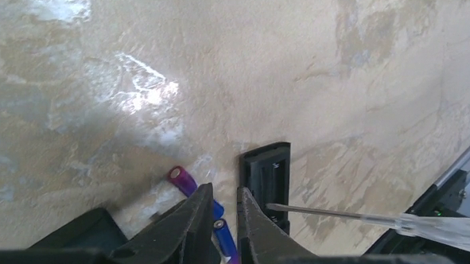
Estimate the distance from the fingertips to the screwdriver located at x=467, y=234. Use centimeters.
Approx. 10.4 cm.
